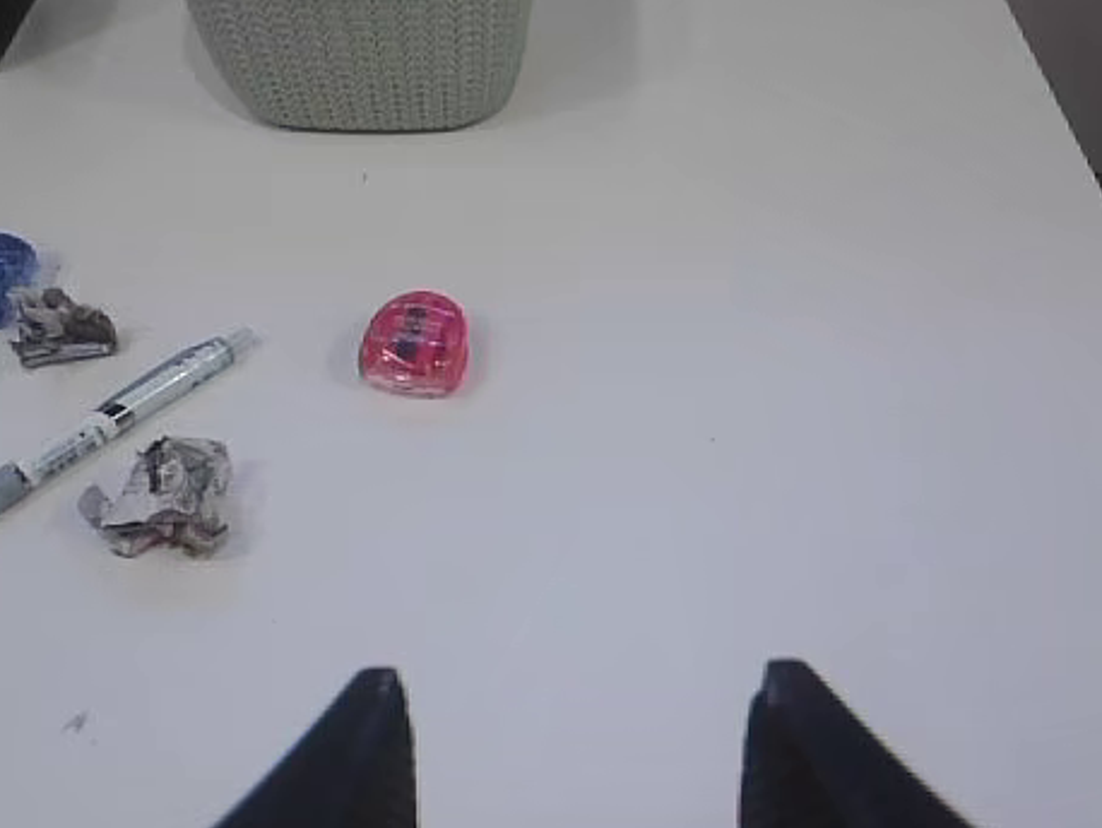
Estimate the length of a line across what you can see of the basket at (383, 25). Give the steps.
True size ~ 13.5 cm
Edges: (196, 25), (525, 25)
Apparent size = 525 - 196 = 329 px
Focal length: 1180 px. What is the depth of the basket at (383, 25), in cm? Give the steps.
Depth = focal length * true size / apparent size = 1180 * 13.5 / 329 = 48.4 cm
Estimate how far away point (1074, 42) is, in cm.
140.7
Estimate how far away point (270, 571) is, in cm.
38.5
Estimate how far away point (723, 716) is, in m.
0.356
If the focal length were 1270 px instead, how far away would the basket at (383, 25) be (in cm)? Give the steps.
Depth = focal length * true size / apparent size = 1270 * 13.5 / 329 = 52.1 cm
